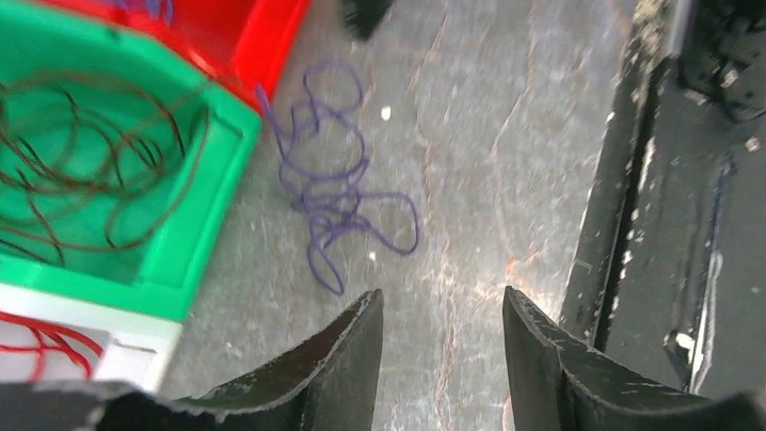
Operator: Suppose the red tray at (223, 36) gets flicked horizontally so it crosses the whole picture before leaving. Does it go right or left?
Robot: Right
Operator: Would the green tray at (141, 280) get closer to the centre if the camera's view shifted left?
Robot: Yes
